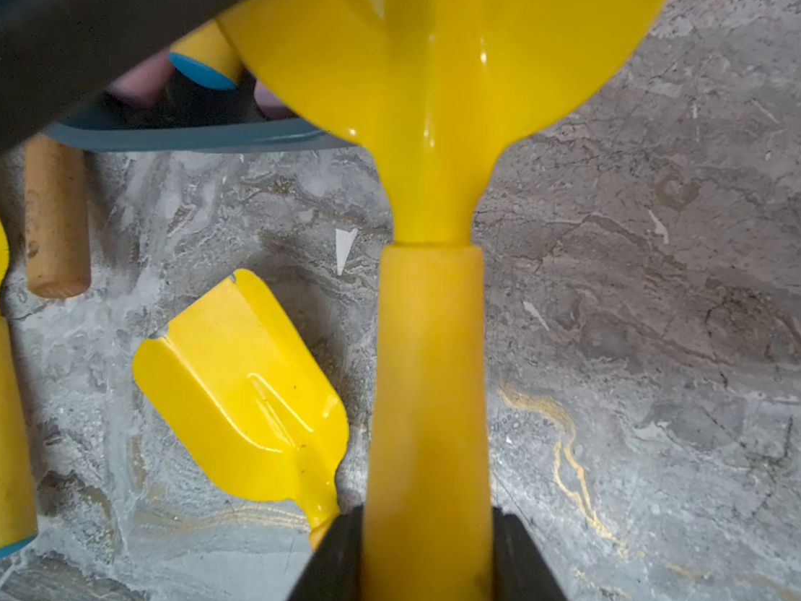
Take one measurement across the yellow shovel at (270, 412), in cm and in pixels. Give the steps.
True size ≈ 6.7 cm
Edges: (200, 466), (322, 373)
Size in the image = √((322 - 200)² + (466 - 373)²) = 153 px
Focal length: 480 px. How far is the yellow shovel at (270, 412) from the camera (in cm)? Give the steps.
Depth = focal length × true size / size in the image = 480 × 6.7 / 153 = 21.0 cm
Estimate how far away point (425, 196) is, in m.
0.080
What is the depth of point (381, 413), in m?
0.078
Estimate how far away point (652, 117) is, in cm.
18.4
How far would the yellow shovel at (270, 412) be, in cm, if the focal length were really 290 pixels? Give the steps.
Depth = focal length × true size / size in the image = 290 × 6.7 / 153 = 12.7 cm
